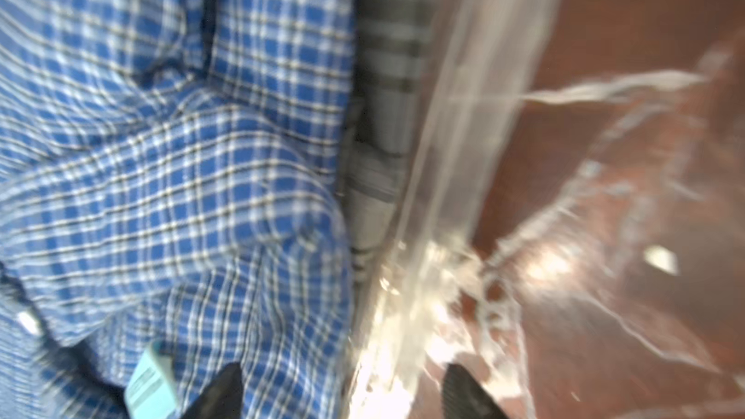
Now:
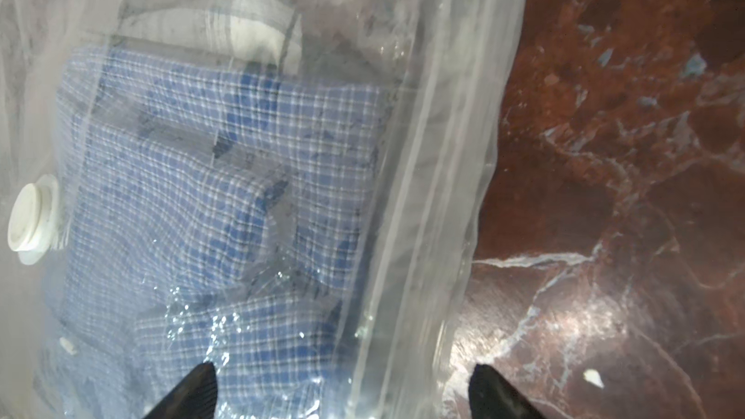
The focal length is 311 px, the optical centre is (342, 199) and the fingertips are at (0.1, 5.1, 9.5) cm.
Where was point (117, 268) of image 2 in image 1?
out of view
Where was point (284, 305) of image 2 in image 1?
[213, 126]
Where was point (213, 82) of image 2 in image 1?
out of view
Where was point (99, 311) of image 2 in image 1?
out of view
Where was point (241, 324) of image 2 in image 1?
[144, 169]
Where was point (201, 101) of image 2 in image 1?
out of view
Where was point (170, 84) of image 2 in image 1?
out of view
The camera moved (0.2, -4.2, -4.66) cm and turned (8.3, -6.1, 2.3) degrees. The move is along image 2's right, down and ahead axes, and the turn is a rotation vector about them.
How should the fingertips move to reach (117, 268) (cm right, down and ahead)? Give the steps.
Same point in image 1: out of view, so can't triangulate
Depth ≈ 16.1 cm
Right of the camera ≈ -11.7 cm
Down from the camera ≈ 3.3 cm
From the fingertips = (right, down, depth) - fingertips = (-11.7, 3.3, 16.1) - (0.1, 5.1, 9.5) = (-11.8, -1.8, 6.6) cm
Between the fingers? no
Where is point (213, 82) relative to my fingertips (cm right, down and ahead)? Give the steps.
Same point in image 1: out of view, so can't triangulate
Depth ≈ 12.6 cm
Right of the camera ≈ -5.2 cm
Down from the camera ≈ -4.4 cm
From the fingertips = (right, down, depth) - fingertips = (-5.2, -4.4, 12.6) - (0.1, 5.1, 9.5) = (-5.3, -9.5, 3.1) cm
Between the fingers? no
